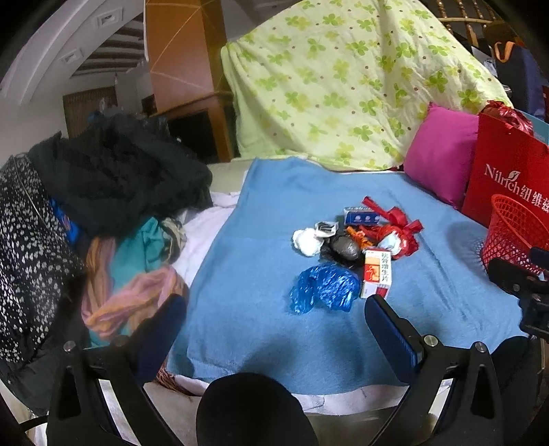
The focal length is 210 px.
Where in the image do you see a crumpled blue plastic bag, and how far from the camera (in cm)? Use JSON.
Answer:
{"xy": [323, 287], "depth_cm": 29.9}

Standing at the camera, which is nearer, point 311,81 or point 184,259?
point 184,259

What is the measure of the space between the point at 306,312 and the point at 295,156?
2.191 feet

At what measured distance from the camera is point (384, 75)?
0.778 metres

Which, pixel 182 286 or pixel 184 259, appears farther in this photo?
pixel 184 259

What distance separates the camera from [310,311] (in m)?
0.327

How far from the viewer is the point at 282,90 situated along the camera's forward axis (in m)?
0.945

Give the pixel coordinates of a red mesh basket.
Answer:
(515, 233)

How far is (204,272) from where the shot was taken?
0.447 m

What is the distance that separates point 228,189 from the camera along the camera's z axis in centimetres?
82.4

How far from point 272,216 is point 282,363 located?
0.416 m

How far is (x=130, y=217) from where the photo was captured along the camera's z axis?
465 mm

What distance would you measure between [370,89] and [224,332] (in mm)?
1249

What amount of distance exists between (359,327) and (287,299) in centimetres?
13.5

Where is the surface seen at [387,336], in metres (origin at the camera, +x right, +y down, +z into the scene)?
(0.052, 0.046, 0.077)

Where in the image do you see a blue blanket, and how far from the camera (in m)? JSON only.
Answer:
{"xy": [260, 281], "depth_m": 0.401}

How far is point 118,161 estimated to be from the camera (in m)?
0.551

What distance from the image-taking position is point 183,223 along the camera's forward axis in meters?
0.676

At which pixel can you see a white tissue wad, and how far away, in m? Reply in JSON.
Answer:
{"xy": [306, 241], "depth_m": 0.431}

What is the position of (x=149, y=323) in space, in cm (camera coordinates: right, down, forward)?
(-5.5, 4.0, 7.5)

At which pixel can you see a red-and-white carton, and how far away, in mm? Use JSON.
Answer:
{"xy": [377, 273], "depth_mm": 305}

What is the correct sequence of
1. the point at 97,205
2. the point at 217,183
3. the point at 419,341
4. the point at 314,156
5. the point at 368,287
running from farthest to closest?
the point at 314,156, the point at 217,183, the point at 97,205, the point at 368,287, the point at 419,341
